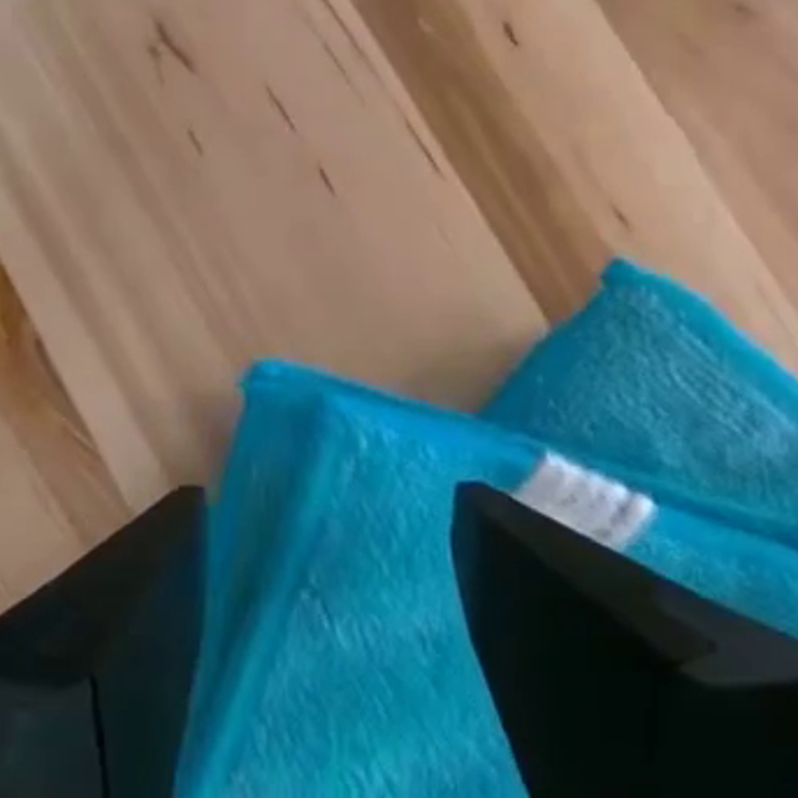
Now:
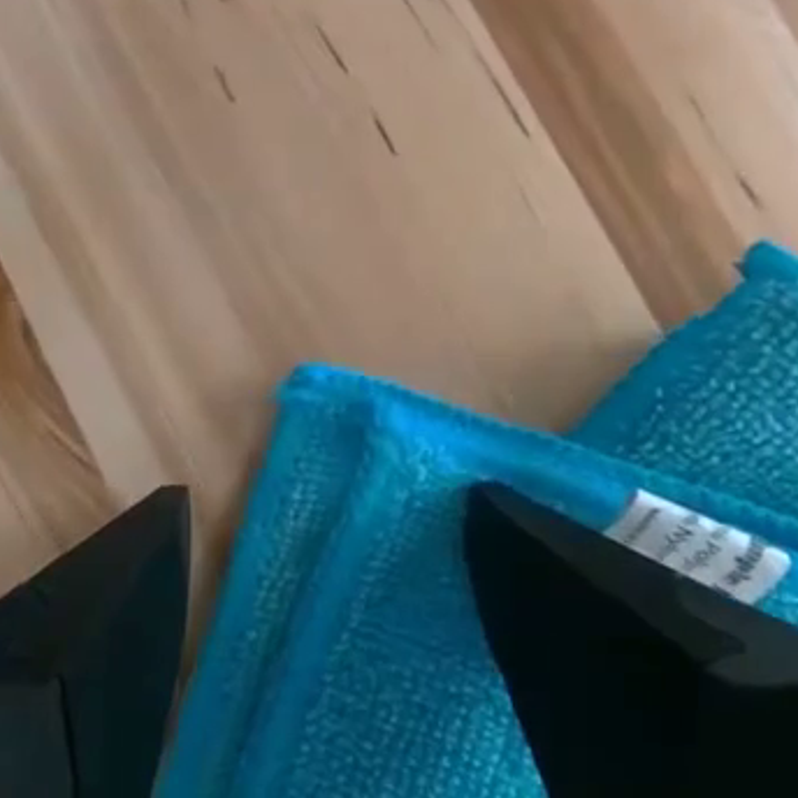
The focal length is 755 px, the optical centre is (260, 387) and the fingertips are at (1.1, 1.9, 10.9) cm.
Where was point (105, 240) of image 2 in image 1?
[101, 270]
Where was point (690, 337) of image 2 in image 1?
[564, 334]
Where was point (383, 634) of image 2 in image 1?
[332, 592]
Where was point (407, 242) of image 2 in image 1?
[344, 264]
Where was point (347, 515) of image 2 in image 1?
[302, 486]
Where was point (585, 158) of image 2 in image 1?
[488, 194]
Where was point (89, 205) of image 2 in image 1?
[87, 242]
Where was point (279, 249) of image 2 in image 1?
[241, 272]
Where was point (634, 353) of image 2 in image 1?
[524, 345]
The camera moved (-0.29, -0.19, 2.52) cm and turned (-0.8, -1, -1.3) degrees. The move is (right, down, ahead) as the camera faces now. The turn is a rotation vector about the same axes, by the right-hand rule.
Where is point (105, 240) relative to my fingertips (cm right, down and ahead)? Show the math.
In image 1: (101, 270)
Lens distortion: small
Without the rotation = (101, 270) rotated by (0.8, 1, 1.3) degrees = (117, 256)
Shift in y = 256 − 240 = 16 px
Pixels from centre = 256 − 387 = -131 px
Depth = (focal length × move down − pixels from centre × move ahead) / shift = (755 × (-0.19) − (-131) × 2.52) / 16 = (-143.45 − (-330.12)) / 16 = 186.67 / 16 = 11.7 cm
Right of the camera = (x − centre x) × depth / focal length = (105 − 260) × 11.7 / 755 = -2.4 cm
Down from the camera = (y − centre y) × depth / focal length = (240 − 387) × 11.7 / 755 = -2.3 cm
From the fingertips = (right, down, depth) − fingertips = (-2.4, -2.3, 11.7) − (1.1, 1.9, 10.9) = (-3.5, -4.2, 0.8) cm
Would the fingertips close on that exact spot? no
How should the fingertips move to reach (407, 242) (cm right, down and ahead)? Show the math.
In image 1: (344, 264)
Lens distortion: small
Without the rotation = (344, 264) rotated by (0.8, 1, 1.3) degrees = (360, 255)
Shift in x = 360 − 407 = -47 px
Pixels from centre = 360 − 260 = 100 px
Depth = (focal length × move right − pixels from centre × move ahead) / shift = (755 × (-0.29) − 100 × 2.52) / (-47) = (-218.95 − 252) / (-47) = -470.95 / (-47) = 10.0 cm
Right of the camera = (x − centre x) × depth / focal length = (407 − 260) × 10.0 / 755 = 1.9 cm
Down from the camera = (y − centre y) × depth / focal length = (242 − 387) × 10.0 / 755 = -1.9 cm
From the fingertips = (right, down, depth) − fingertips = (1.9, -1.9, 10.0) − (1.1, 1.9, 10.9) = (0.8, -3.8, -0.9) cm
Would the fingertips close on that exact spot? no
